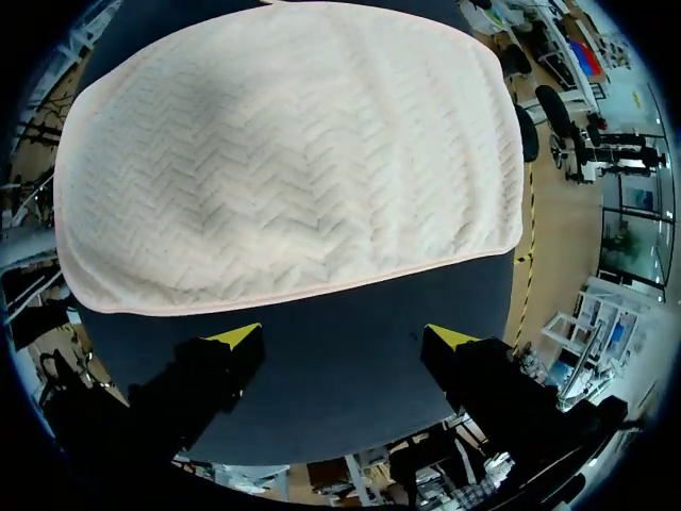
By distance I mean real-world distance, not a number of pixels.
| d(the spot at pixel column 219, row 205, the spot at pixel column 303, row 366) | 18.8 cm |
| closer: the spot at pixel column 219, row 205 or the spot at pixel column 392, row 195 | the spot at pixel column 219, row 205 |
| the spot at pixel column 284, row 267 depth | 19.7 cm |
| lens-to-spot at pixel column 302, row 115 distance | 17.9 cm |
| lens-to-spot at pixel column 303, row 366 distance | 22.4 cm |
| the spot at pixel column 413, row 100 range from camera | 19.7 cm |
